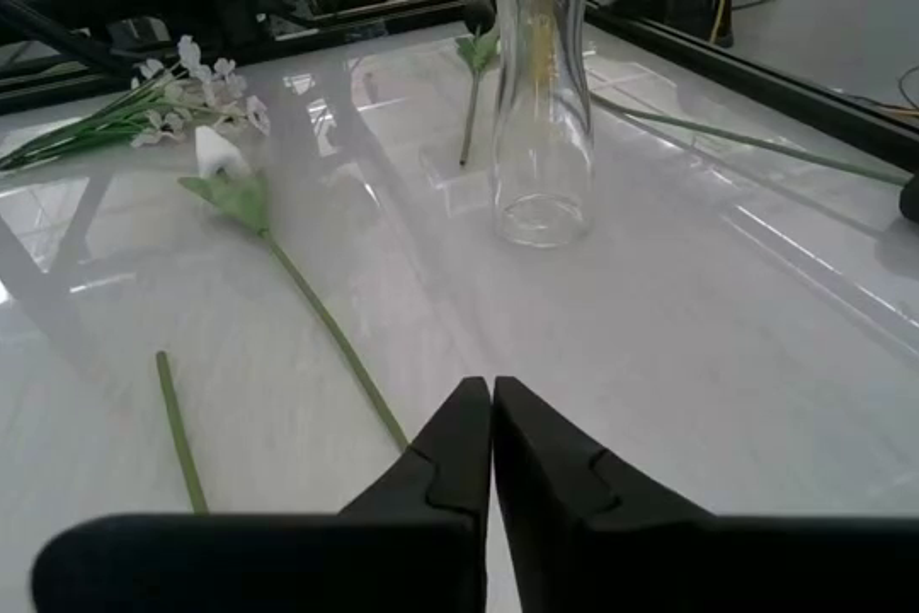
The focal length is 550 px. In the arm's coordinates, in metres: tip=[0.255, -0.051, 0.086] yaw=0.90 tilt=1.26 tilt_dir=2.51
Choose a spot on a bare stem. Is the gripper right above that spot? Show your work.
Bare stem: pixel (181, 458)
Where the gripper would land: (512, 610)
Error right in the picture ≈ -0.128 m
Error up in the picture ≈ 0.062 m
Picture right, in the arm's axes = (cos(yaw), sin(yaw)) = (cos(0.90), sin(0.90)) = (0.622, 0.783)
Picture up, in the arm's axes = (-sin(yaw), cos(yaw)) = (-0.783, 0.622)
Move = error right * picture right + error up * picture up = -0.128 * (0.622, 0.783) + 0.062 * (-0.783, 0.622) = (-0.128, -0.062) m
Target = tip + move = (0.255, -0.051) + (-0.128, -0.062) = (0.127, -0.113) m
Length of the move = sqrt((-0.128)^2 + (-0.062)^2) = 0.142 m
Lined up (within 0.02 m)? 0.142 >= 0.02, so no
